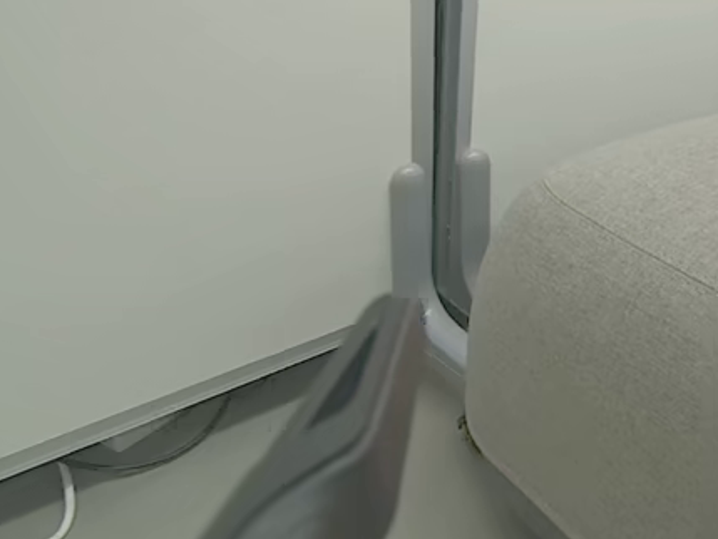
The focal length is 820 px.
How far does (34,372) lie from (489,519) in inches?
14.92

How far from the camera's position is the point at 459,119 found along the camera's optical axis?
81.5 cm

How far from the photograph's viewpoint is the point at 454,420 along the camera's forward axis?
0.840 metres

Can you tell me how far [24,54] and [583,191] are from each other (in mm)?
378

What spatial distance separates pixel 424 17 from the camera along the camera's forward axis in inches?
29.31

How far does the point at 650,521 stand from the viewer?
1.511ft

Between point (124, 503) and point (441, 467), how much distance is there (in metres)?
0.271

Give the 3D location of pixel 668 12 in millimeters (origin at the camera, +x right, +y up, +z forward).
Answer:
(349, 300, 886)

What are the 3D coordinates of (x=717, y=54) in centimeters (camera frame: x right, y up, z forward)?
(44.4, 27.7, 95.9)

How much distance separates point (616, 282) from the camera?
465mm

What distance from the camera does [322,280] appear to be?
817mm

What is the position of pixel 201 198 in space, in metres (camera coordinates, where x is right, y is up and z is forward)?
(-0.120, 0.058, 0.721)

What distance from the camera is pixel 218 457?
2.714ft

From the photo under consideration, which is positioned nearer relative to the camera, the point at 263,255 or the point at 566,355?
the point at 566,355

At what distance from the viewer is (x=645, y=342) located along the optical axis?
1.447ft

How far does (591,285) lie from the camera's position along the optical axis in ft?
1.577

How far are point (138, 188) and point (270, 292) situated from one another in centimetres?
15.7

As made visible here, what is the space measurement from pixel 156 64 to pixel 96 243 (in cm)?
14.4

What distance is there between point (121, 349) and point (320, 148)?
0.755ft
